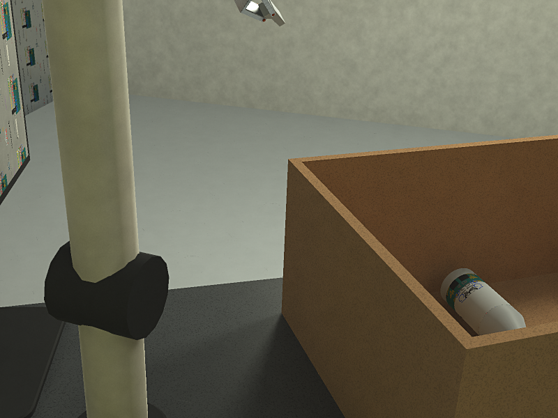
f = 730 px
Which is at less depth: the surface at column 488, row 370 or the surface at column 5, row 383? surface at column 488, row 370
Which is at less depth: the surface at column 96, row 296 or the bottle near column 479, row 304? surface at column 96, row 296
Which is at less depth: the surface at column 435, row 288 or the surface at column 373, row 380? surface at column 373, row 380
